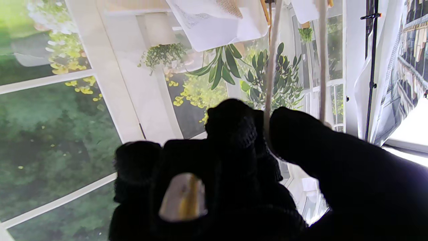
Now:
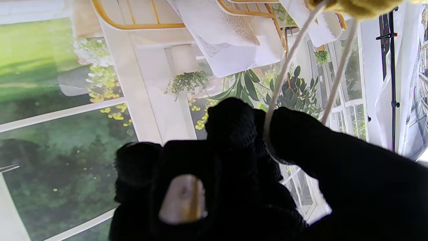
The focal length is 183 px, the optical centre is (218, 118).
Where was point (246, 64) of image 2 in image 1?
[228, 39]
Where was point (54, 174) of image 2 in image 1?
[18, 151]
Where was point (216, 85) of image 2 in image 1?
[195, 60]
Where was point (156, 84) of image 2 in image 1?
[129, 56]
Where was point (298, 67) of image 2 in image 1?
[281, 44]
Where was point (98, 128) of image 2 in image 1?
[65, 102]
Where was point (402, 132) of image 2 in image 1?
[377, 111]
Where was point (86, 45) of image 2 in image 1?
[43, 8]
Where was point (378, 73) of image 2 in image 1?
[359, 54]
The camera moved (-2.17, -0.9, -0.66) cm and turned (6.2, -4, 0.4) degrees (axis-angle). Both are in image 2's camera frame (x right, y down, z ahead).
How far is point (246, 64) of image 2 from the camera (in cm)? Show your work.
Match in image 1: (228, 39)
Lens distortion: small
Without the rotation = (228, 39) rotated by (-6.2, 4, -0.4) degrees = (240, 61)
Shift in x = 240 - 246 = -6 px, too small to triangulate
Depth by eye ≈ 54.6 cm
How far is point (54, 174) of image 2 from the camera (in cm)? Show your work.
Match in image 1: (18, 151)
Lens distortion: too large to triangulate
Depth by eye ≈ 32.5 cm
